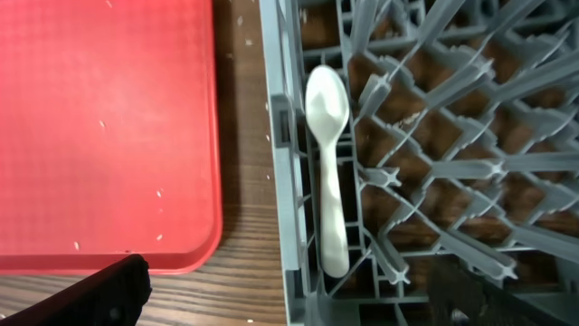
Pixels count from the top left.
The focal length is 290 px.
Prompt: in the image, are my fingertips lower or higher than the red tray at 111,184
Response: lower

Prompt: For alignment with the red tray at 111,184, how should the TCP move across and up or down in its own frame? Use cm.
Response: left: 17.2 cm, then down: 6.6 cm

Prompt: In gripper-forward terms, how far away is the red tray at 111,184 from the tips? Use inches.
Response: 7.0 in

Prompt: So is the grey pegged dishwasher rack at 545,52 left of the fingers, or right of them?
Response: right

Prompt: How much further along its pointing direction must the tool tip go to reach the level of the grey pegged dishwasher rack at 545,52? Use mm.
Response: 144 mm

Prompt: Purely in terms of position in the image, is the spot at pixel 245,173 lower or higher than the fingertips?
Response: higher

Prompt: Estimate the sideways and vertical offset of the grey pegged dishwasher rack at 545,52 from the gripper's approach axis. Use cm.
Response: right: 17.8 cm, then up: 5.6 cm

